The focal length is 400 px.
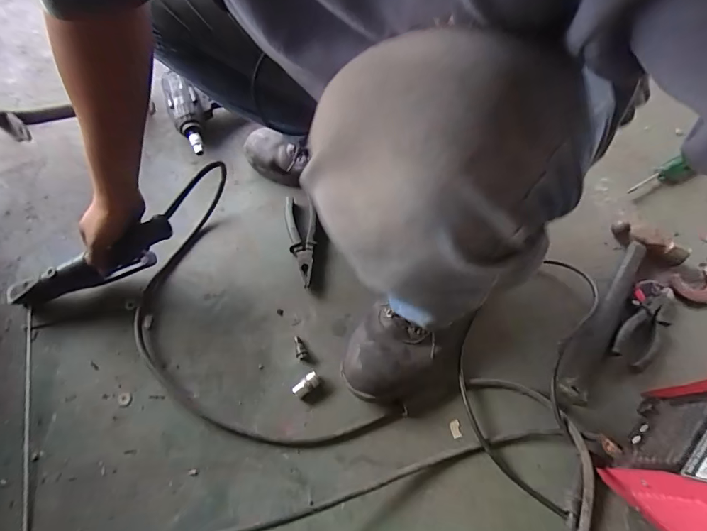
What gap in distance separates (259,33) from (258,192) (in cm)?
44.1

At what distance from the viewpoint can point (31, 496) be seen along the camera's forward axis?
45.7cm

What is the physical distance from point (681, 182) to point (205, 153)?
90.4cm

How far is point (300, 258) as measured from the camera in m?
0.637

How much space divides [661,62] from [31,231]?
0.808 meters

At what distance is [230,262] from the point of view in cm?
64.2

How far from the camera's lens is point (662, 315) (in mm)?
632

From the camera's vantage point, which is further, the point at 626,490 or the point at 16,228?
the point at 16,228

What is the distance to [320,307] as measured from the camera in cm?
61.2

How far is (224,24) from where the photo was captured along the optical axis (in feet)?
1.469

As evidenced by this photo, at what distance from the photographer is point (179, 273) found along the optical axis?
2.033 ft

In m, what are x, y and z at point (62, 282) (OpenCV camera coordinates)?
(-0.426, 0.024, 0.552)

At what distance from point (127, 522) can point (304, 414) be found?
0.797 feet

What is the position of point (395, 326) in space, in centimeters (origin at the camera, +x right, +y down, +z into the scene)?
(5.5, 8.3, 54.3)

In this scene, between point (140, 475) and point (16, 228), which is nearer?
point (140, 475)

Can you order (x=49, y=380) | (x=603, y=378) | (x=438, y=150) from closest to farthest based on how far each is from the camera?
(x=438, y=150) → (x=49, y=380) → (x=603, y=378)

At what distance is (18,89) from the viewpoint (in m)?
0.782

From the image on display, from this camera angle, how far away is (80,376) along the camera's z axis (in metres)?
0.530

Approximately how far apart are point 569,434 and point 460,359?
0.155m

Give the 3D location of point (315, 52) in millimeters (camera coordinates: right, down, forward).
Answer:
(-30, -161, 299)

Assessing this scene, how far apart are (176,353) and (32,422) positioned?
0.630 feet

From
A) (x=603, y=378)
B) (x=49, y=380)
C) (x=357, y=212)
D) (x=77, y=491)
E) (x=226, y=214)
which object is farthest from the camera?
(x=226, y=214)

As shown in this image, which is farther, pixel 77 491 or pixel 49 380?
pixel 49 380
